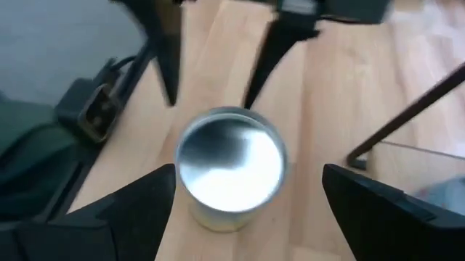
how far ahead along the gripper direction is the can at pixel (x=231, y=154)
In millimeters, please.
38
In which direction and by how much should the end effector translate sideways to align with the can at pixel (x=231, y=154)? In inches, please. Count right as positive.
-0.4
